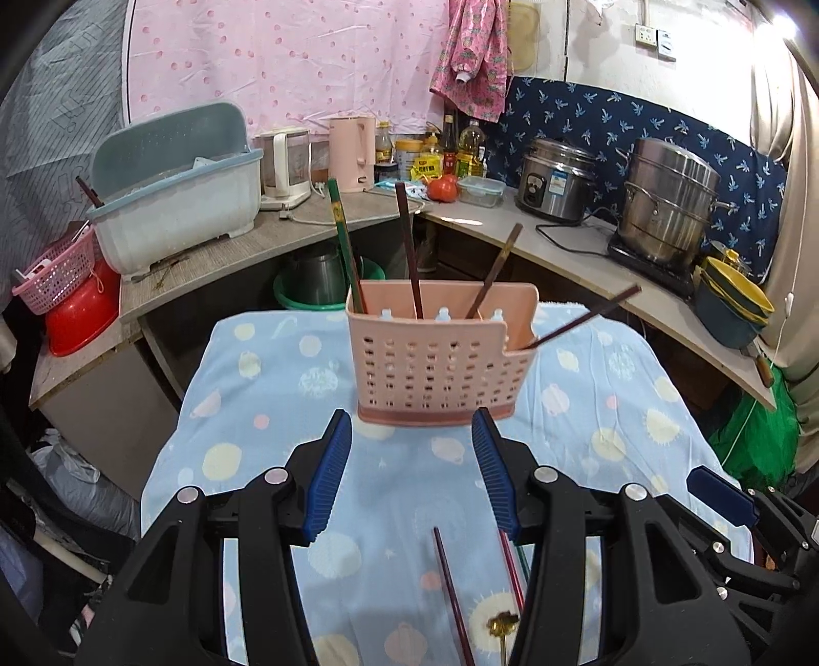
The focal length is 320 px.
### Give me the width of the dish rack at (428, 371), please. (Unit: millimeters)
Probably around 179mm.

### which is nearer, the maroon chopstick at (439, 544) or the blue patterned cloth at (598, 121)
Closer: the maroon chopstick

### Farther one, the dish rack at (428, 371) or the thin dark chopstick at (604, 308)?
I think the dish rack.

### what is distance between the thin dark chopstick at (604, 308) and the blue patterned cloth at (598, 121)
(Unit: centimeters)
Straight line: 108.7cm.

